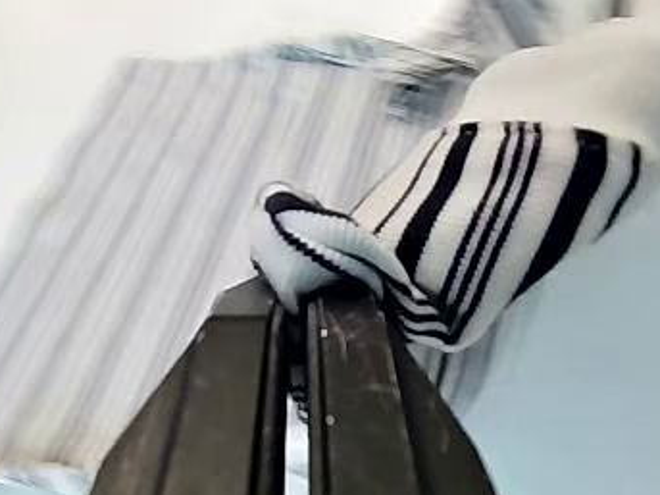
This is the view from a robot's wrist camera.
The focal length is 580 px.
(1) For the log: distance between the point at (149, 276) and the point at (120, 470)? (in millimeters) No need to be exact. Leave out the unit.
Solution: 267
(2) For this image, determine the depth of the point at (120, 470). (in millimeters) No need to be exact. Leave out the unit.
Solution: 59
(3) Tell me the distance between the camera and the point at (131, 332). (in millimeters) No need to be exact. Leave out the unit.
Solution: 293
